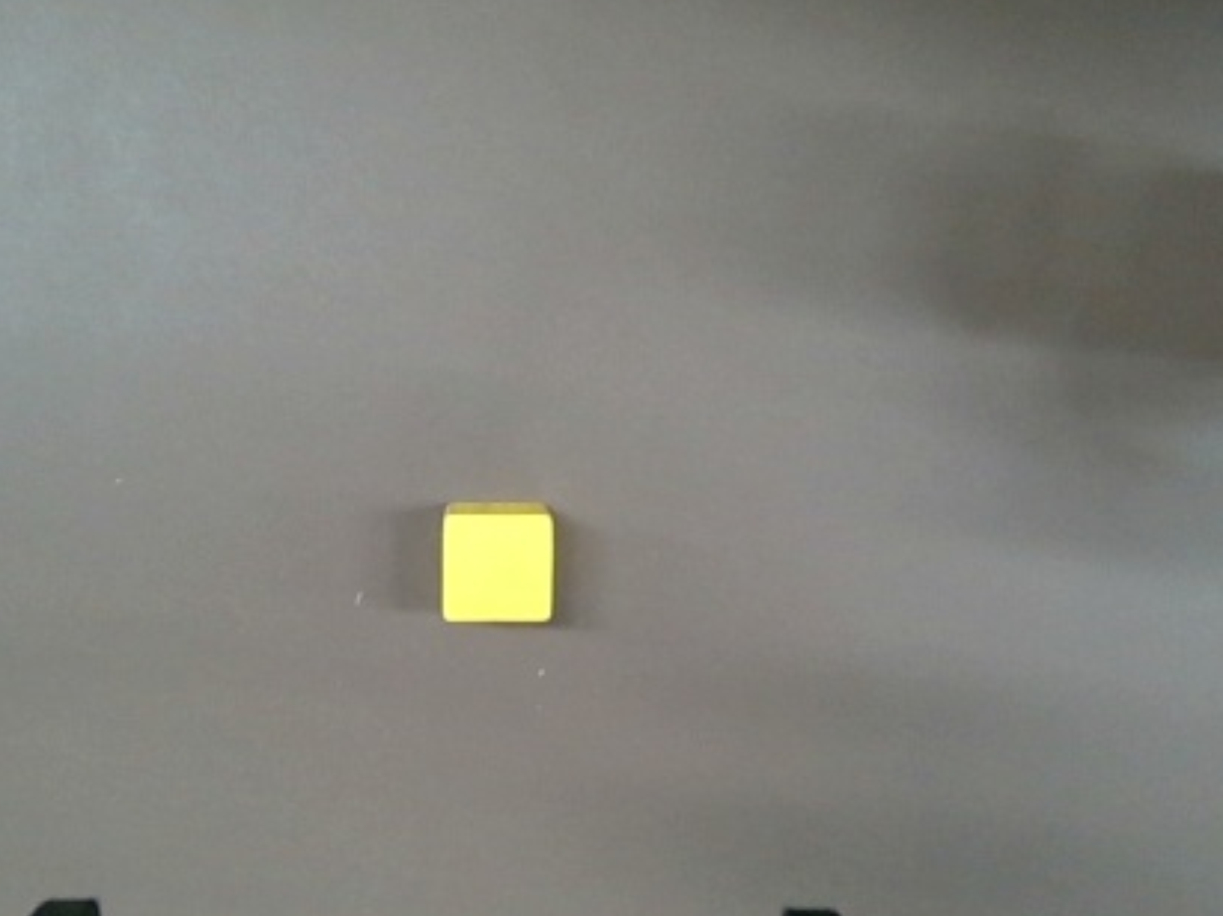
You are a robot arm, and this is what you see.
Determine whether the yellow block is narrower than 60 millimeters. Return a boolean.
True
What depth would a depth sensor at the camera report for the yellow block (mm)? Roughly is fine.
521 millimeters.
